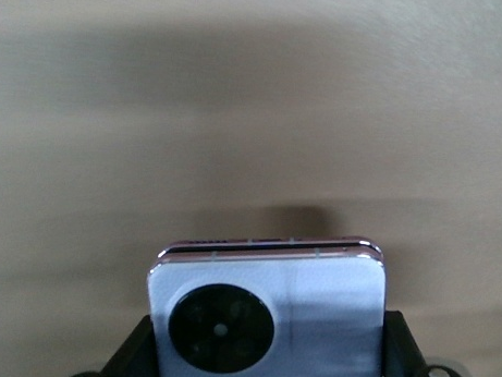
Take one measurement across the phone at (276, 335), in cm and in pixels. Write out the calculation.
Real size ≈ 6.9 cm
Endpoints: (156, 338), (380, 333)
Size in pixels = √((380 − 156)² + (338 − 333)²) = 224 px
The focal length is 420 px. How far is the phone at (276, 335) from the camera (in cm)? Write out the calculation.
Distance from the camera = focal length × real size ÷ size in pixels = 420 × 6.9 ÷ 224 = 12.9 cm
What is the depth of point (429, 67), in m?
0.156
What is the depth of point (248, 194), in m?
0.172
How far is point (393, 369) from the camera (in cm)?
12.8
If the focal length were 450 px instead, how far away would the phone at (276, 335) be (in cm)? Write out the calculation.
Distance from the camera = focal length × real size ÷ size in pixels = 450 × 6.9 ÷ 224 = 13.9 cm
